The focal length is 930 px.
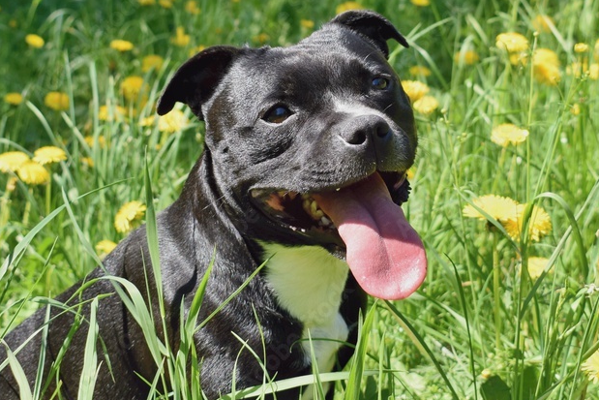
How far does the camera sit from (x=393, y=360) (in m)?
2.82

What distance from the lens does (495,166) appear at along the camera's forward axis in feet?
10.6

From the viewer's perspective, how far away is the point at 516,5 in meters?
3.66

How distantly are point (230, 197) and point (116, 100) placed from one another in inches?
63.0

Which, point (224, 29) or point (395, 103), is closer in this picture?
point (395, 103)

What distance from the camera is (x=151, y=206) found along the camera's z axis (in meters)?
1.89

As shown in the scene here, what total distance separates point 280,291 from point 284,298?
0.02 m

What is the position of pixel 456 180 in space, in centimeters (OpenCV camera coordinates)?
(48, -6, 285)

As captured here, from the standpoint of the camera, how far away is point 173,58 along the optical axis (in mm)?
4554

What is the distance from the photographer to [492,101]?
3513 millimetres

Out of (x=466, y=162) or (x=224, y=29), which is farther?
(x=224, y=29)

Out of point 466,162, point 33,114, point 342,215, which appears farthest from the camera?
point 33,114

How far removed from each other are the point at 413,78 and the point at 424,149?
3.36ft

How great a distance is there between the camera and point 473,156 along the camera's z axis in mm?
3081

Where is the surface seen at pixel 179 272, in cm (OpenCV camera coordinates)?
(-30, 18, 233)

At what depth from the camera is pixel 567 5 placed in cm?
447

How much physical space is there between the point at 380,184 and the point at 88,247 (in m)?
0.77

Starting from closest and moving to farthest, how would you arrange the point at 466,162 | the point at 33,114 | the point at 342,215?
1. the point at 342,215
2. the point at 466,162
3. the point at 33,114

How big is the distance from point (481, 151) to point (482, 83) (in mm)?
712

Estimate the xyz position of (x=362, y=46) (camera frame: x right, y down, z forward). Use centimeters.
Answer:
(17, -42, 257)

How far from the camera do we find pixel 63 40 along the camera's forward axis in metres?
4.69

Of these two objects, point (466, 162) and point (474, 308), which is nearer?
point (474, 308)

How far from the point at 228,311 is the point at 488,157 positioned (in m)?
1.37
